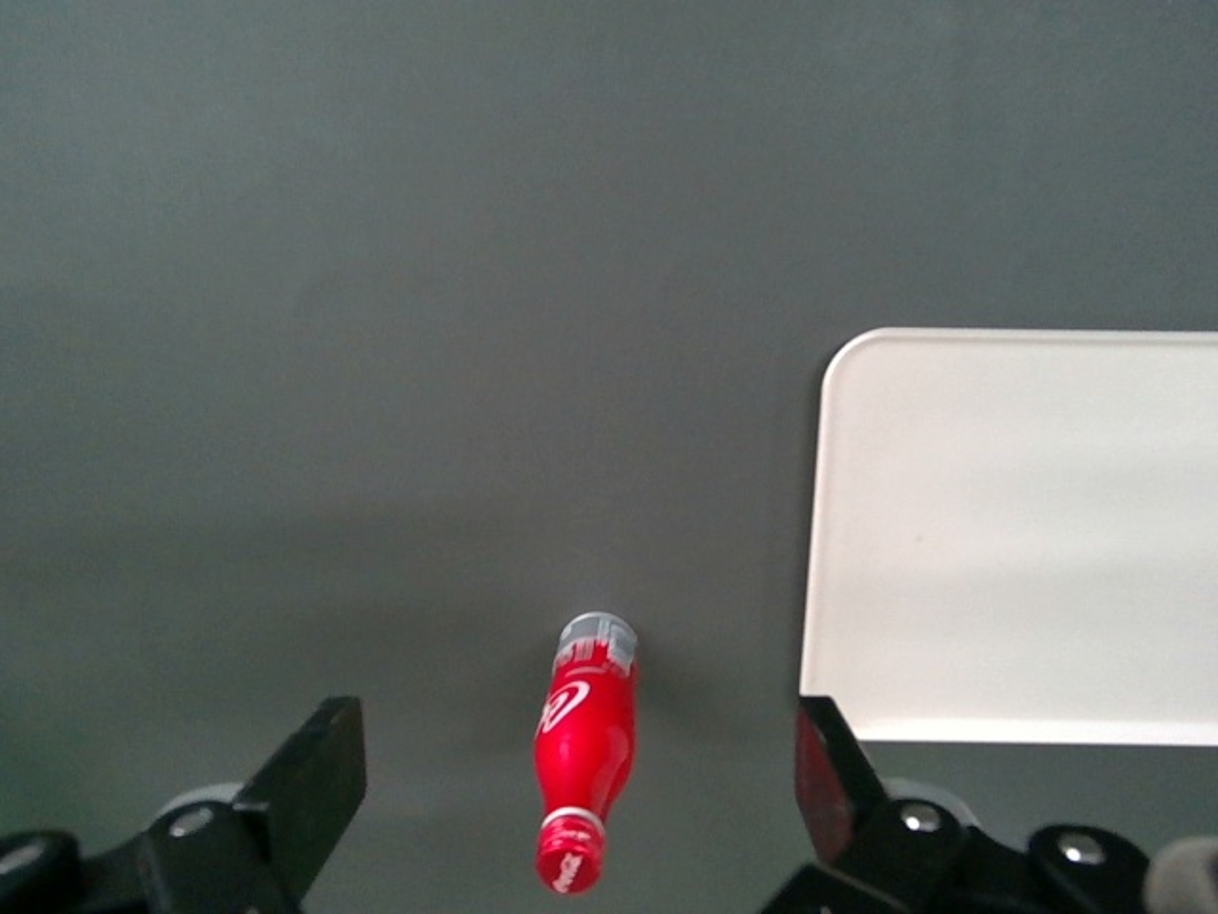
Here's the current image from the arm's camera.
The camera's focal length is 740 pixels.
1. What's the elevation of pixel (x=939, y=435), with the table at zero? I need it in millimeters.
0mm
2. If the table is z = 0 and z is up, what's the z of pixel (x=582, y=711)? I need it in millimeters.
105mm
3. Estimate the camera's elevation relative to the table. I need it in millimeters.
445mm
